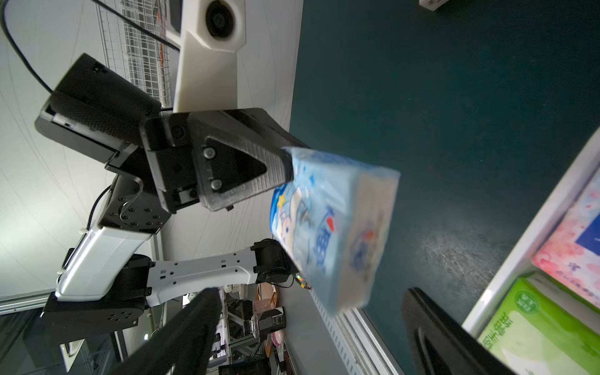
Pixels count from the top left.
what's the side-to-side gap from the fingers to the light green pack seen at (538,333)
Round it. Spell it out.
right fourteen centimetres

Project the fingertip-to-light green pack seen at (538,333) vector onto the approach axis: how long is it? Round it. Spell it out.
two centimetres

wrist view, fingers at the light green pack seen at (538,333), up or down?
down

